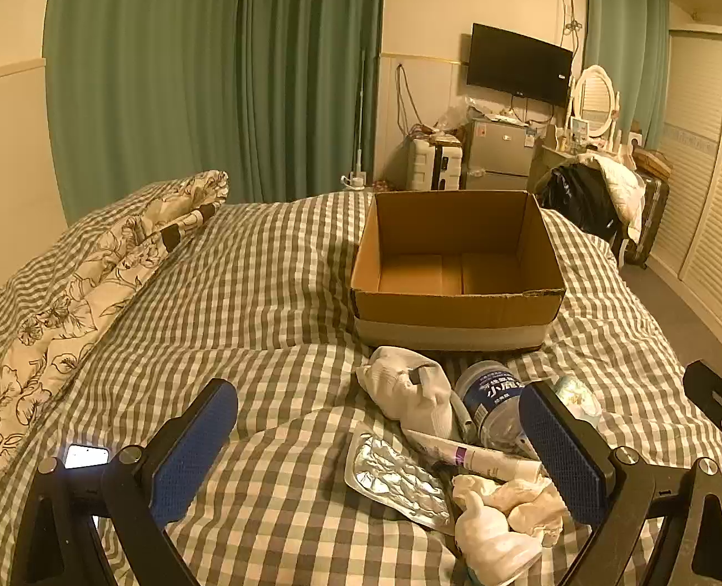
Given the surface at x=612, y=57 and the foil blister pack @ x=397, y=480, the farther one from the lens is the surface at x=612, y=57.
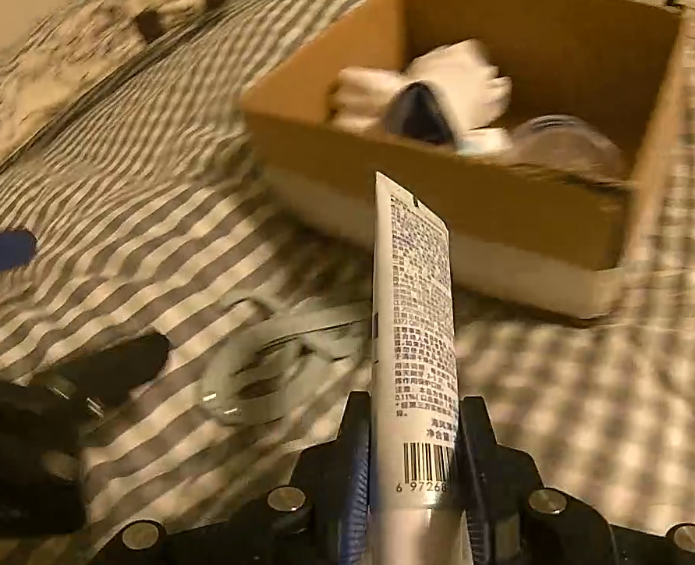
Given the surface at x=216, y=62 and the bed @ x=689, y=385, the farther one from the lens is the surface at x=216, y=62.
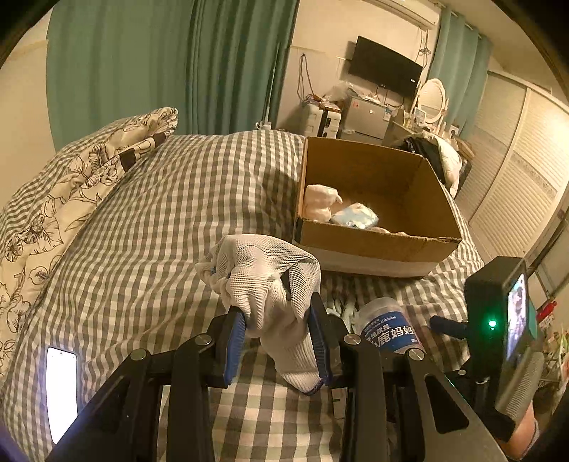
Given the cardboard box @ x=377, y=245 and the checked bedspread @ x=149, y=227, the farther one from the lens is the checked bedspread.
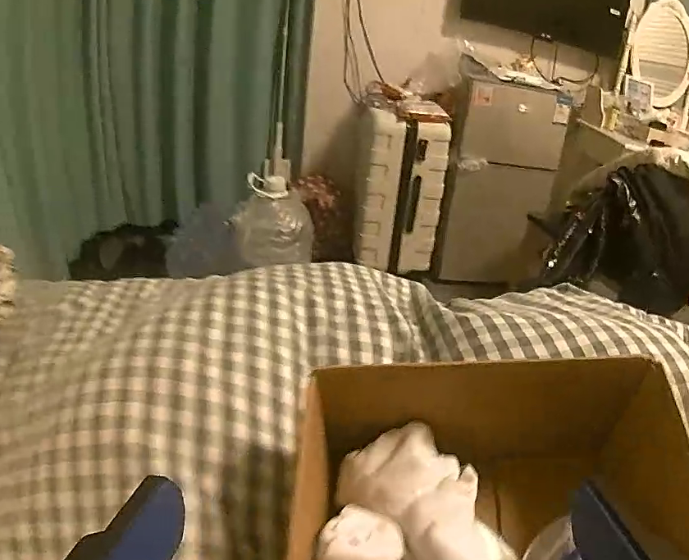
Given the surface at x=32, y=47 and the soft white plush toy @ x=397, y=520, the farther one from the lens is the surface at x=32, y=47.
